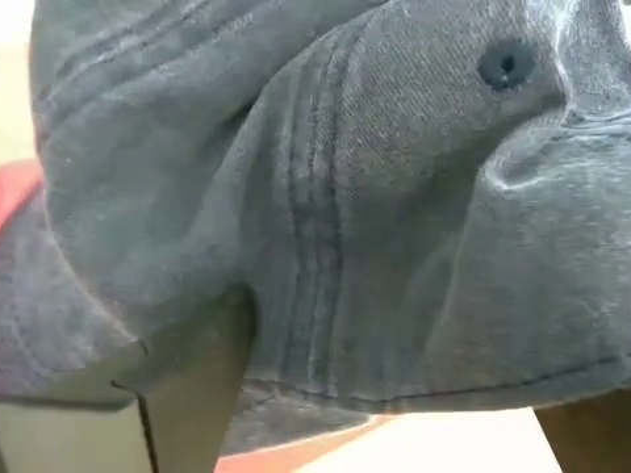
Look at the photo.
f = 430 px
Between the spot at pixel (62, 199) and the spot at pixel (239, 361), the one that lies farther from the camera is the spot at pixel (62, 199).
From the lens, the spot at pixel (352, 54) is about 9.0 cm away.
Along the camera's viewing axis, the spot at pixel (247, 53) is 10.1 cm out.
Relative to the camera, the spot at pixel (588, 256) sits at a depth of 6.5 cm.
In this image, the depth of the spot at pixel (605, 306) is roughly 6.4 cm.
